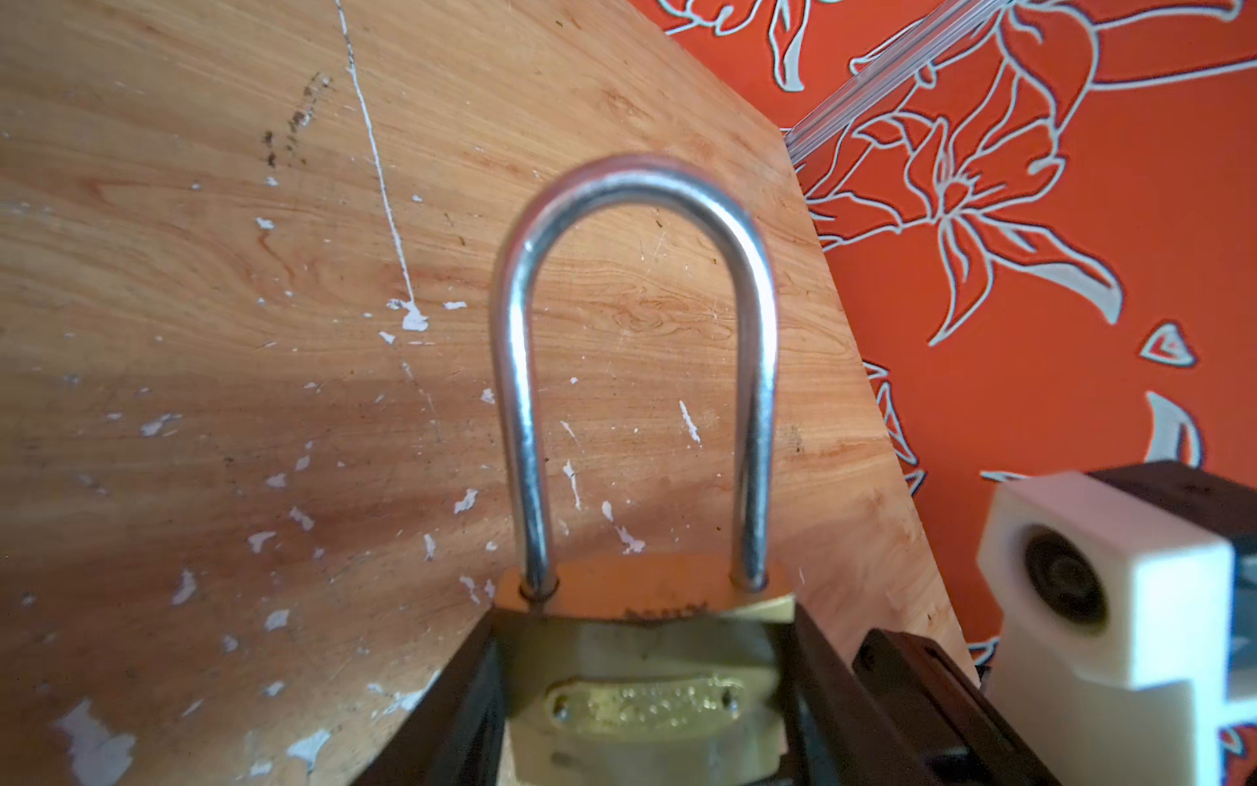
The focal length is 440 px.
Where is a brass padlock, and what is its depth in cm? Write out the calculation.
Location: (656, 708)
Opposite edges: (509, 472), (770, 469)
Size in pixels = √((770 − 509)² + (472 − 469)²) = 261 px
Actual size ≈ 4.5 cm
Depth = focal length × actual size / size in pixels = 440 × 4.5 / 261 = 7.6 cm
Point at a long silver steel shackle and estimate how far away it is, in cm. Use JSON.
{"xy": [613, 181], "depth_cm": 5.9}
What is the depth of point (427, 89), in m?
0.238
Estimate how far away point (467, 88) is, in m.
0.259
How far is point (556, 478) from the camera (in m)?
0.213
